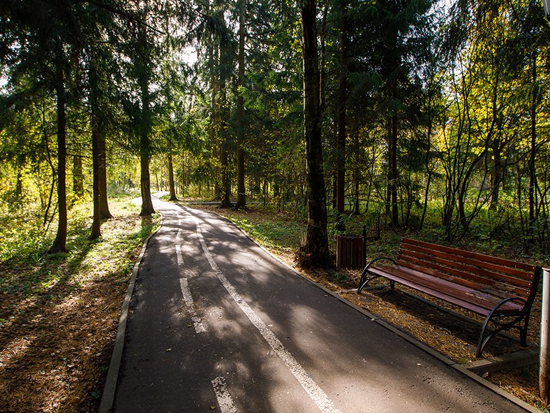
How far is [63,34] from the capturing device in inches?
199

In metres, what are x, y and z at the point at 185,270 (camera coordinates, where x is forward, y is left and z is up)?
(8.19, 2.22, -1.60)

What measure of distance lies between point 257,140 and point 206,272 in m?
13.2

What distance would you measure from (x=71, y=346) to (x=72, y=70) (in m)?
4.44

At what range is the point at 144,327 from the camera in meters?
5.14

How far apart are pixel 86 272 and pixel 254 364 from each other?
6507 millimetres

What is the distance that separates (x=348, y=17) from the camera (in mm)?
10896

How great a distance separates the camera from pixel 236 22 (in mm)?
16684

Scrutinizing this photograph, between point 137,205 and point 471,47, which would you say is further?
point 137,205

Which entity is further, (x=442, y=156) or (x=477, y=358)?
(x=442, y=156)

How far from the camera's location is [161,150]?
1379cm

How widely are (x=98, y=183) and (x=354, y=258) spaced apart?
30.4 feet

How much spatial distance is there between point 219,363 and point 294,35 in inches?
402

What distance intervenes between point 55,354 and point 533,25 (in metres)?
9.39

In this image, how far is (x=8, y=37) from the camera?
4.79 meters

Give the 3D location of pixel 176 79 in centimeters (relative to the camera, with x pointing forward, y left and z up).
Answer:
(1037, 312, 410)

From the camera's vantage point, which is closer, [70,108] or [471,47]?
[471,47]

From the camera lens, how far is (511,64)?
643 centimetres

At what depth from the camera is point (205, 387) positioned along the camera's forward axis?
353 centimetres

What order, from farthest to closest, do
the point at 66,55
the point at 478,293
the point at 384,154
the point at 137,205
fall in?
the point at 137,205 > the point at 384,154 > the point at 66,55 > the point at 478,293

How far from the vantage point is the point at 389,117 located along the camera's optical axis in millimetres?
11026

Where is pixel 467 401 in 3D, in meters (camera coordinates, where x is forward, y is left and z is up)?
(3.10, -1.93, -1.94)

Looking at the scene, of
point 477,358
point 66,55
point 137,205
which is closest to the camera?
point 477,358
